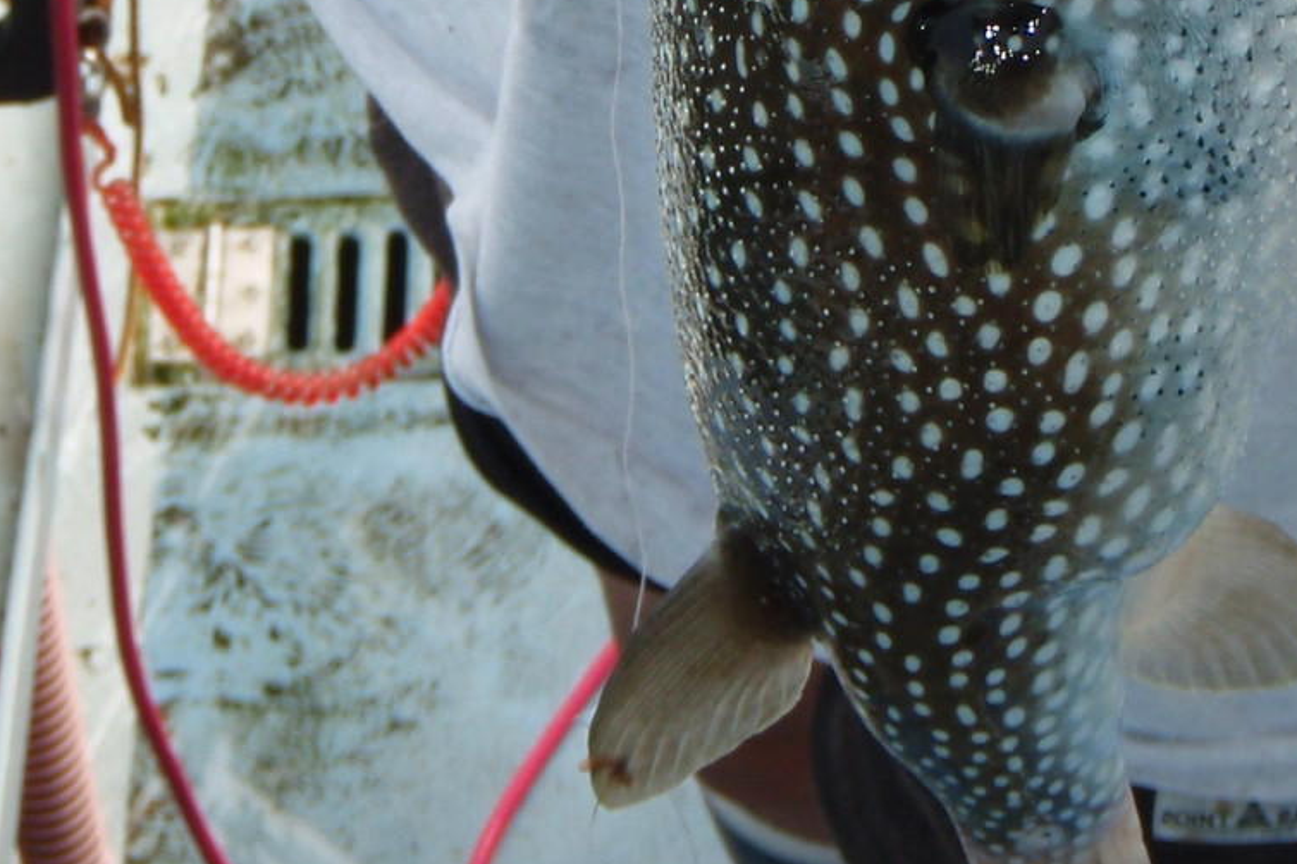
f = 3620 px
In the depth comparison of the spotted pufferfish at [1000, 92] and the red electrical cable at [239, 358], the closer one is the spotted pufferfish.
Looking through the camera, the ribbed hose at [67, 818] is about 49.1 inches away.
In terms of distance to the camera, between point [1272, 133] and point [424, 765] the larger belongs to point [424, 765].
